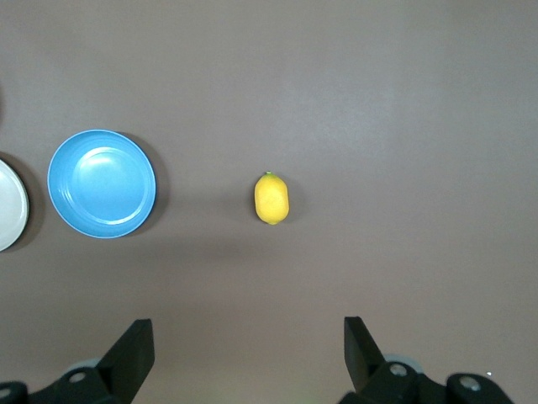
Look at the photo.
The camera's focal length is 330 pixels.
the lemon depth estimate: 54.1 cm
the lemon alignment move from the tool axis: Right: 1.6 cm, then up: 1.9 cm
